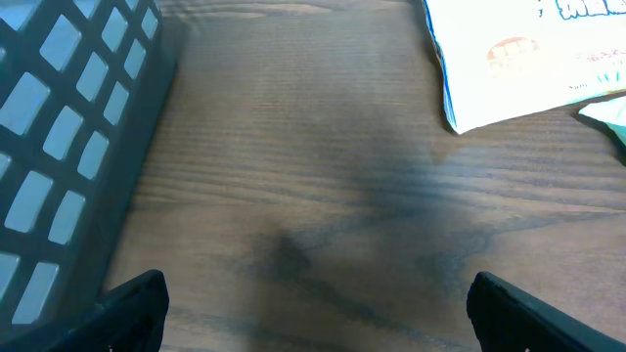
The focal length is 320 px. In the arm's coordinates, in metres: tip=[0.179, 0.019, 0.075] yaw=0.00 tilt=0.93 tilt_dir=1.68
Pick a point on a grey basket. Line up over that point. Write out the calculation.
Grey basket: pixel (88, 65)
Spot straight below the gripper: (334, 310)
Offset right in the picture: about -0.119 m
Offset up in the picture: about 0.111 m
Picture right, in the arm's axes = (cos(yaw), sin(yaw)) = (cos(0.00), sin(0.00)) = (1.000, 0.000)
Picture up, in the arm's axes = (-sin(yaw), cos(yaw)) = (0.000, 1.000)
Move = offset right * picture right + offset up * picture up = -0.119 * (1.000, 0.000) + 0.111 * (0.000, 1.000) = (-0.119, 0.111) m
Target = tip + move = (0.179, 0.019) + (-0.119, 0.111) = (0.060, 0.130) m
Distance to move = sqrt((-0.119)^2 + 0.111^2) = 0.163 m
Lined up already (within 0.02 m)? 0.163 >= 0.02, so no
